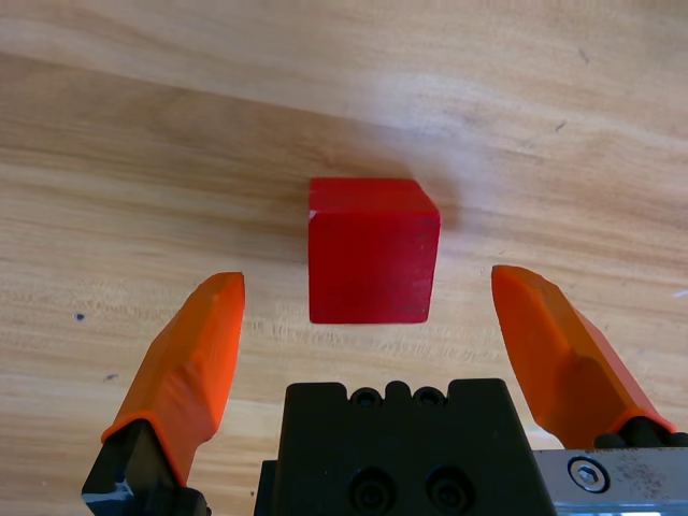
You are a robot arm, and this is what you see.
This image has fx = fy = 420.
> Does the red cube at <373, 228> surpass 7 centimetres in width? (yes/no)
no
